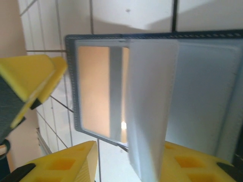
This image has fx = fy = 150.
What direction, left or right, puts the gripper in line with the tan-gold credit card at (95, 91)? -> left
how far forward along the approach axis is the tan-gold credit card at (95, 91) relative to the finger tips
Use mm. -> 58
